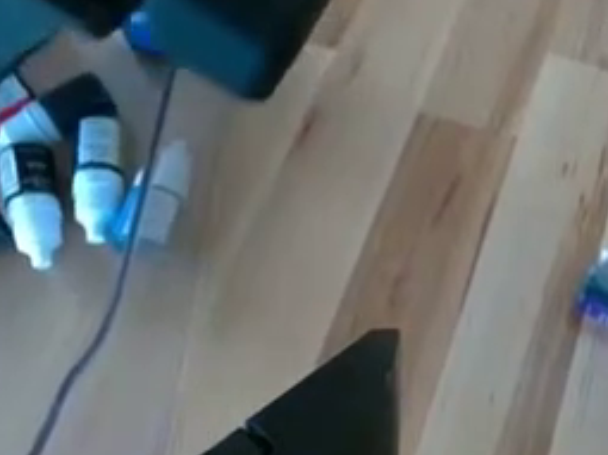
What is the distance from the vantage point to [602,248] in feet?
0.950

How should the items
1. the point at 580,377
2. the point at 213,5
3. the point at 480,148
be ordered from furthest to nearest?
the point at 480,148 → the point at 580,377 → the point at 213,5

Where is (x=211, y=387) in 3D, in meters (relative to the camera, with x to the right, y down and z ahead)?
(-0.031, 0.057, 0.284)

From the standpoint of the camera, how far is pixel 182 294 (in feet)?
0.993

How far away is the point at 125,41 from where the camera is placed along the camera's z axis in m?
0.364

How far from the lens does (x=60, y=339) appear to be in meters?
0.301

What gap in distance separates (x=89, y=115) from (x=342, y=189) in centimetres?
10.2

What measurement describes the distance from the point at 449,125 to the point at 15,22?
16.4cm

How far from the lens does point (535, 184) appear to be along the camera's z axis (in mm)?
307

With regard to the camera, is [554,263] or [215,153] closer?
[554,263]

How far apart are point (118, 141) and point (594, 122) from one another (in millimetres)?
194

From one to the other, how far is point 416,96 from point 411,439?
0.483ft

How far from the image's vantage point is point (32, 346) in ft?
0.986

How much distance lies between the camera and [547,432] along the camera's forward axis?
260mm

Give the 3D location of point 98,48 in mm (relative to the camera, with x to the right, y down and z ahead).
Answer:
(-87, -78, 362)

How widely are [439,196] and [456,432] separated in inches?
3.75

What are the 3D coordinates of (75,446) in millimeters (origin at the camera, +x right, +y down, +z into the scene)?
(-76, 75, 281)

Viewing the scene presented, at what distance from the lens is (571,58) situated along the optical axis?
334mm

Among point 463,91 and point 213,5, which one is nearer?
point 213,5

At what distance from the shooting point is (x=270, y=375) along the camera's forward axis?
0.284m

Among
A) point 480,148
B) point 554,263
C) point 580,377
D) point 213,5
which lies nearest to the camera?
point 213,5

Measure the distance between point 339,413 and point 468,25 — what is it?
0.989ft

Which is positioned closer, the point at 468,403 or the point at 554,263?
the point at 468,403
